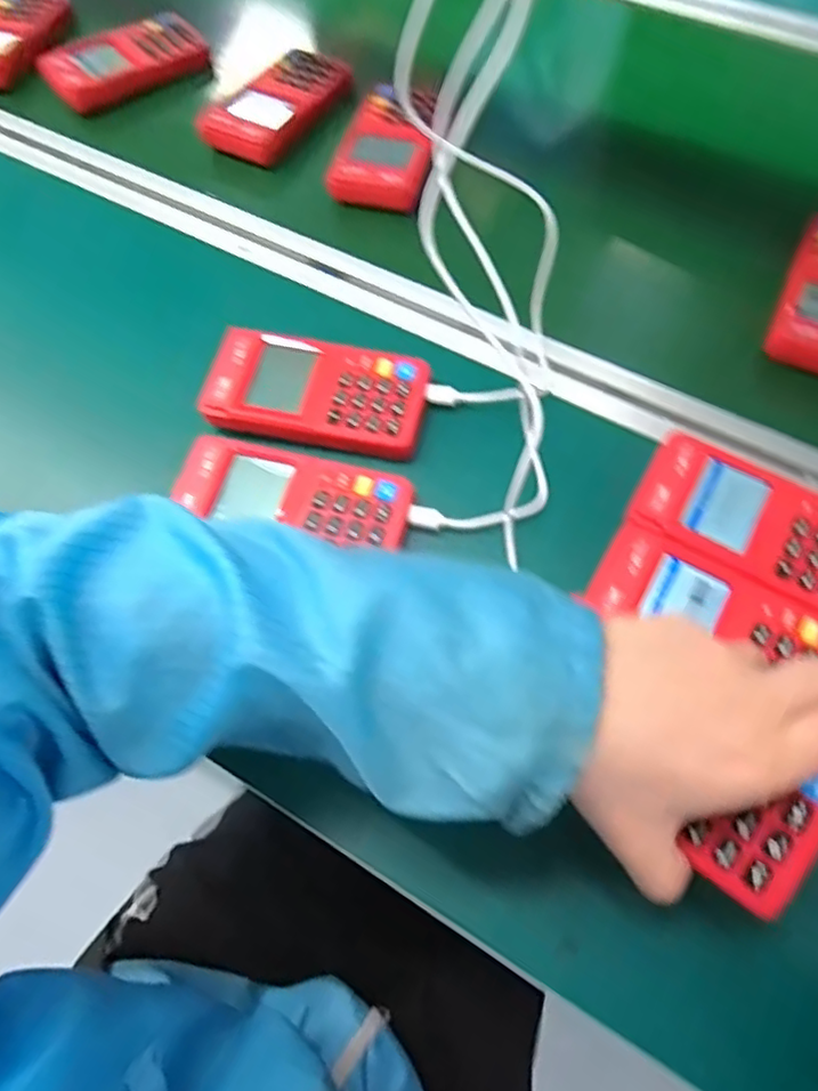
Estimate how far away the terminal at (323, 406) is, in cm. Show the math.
Edges: (207, 375), (424, 413)
Physical span ≈ 13.9 cm
Apparent span = sqrt((424 - 207)^2 + (413 - 375)^2) = 220 px
Focal length ≈ 650 px
Distance from the camera = focal length * physical span / apparent span = 650 * 13.9 / 220 = 41.1 cm
